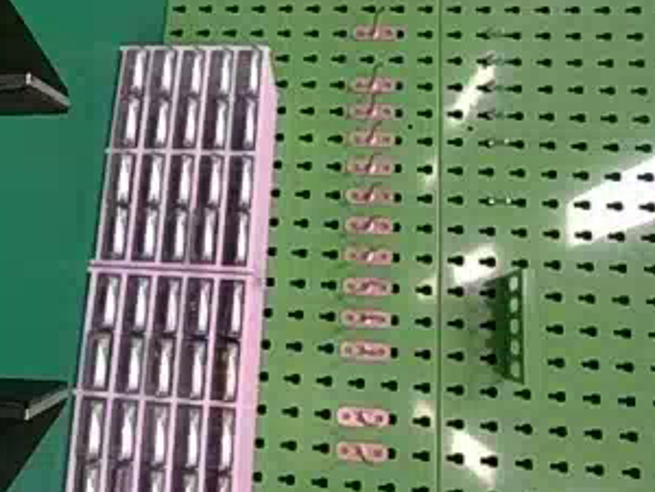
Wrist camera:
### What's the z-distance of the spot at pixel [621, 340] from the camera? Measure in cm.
75.2

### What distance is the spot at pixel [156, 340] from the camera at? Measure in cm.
58.4

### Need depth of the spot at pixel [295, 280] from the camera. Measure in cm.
77.0

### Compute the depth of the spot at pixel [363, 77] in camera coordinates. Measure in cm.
83.0

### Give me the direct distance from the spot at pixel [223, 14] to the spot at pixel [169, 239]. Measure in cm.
48.1

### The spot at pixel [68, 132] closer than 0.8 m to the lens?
Yes.

